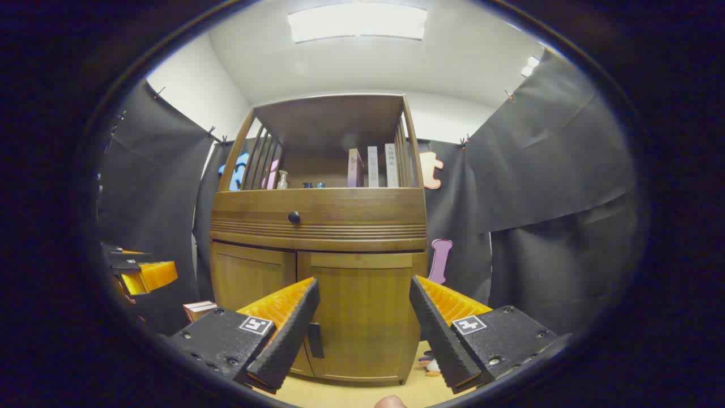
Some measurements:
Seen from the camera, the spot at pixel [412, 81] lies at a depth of 62.0 in.
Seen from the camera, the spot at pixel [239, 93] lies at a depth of 54.8 in.
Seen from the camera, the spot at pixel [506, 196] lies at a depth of 27.6 in.
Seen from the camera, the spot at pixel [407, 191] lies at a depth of 15.1 in.
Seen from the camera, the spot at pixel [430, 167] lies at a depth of 43.0 in.
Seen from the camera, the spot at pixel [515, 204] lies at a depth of 24.5 in.
